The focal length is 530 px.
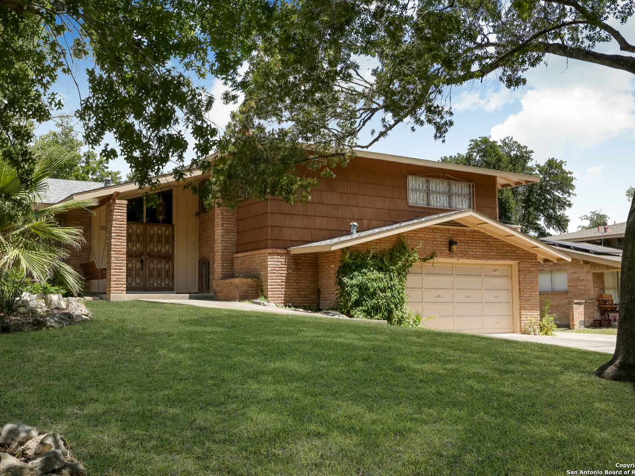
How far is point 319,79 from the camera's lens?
31.4ft

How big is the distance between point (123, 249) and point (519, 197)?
3497 centimetres

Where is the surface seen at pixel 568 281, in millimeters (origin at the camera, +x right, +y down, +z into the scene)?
(10357, 1813, 22243)

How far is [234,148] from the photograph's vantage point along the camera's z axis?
10146 mm

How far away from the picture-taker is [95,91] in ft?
20.0

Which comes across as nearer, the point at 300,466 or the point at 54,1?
the point at 300,466

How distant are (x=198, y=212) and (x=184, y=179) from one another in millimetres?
12003

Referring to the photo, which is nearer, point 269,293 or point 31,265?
point 31,265

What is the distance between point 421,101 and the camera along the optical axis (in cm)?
962

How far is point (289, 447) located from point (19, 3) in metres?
4.85

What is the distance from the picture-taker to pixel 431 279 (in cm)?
1559

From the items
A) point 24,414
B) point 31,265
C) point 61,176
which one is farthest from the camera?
point 61,176

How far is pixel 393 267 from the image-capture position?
1432 cm

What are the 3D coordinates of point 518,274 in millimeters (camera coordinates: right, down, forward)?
(6308, 1154, 16836)

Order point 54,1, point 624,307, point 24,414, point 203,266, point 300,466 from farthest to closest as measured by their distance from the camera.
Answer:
point 203,266
point 624,307
point 54,1
point 24,414
point 300,466

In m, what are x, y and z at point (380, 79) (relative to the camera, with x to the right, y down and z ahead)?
(1.16, -2.93, 9.83)

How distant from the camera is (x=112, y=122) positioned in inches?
239

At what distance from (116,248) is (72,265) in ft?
11.2

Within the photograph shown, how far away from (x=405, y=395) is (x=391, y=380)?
1.71ft

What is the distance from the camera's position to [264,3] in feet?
24.7

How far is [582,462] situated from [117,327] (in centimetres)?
692

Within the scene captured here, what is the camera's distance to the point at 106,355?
6621 millimetres

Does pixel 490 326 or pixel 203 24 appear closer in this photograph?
pixel 203 24
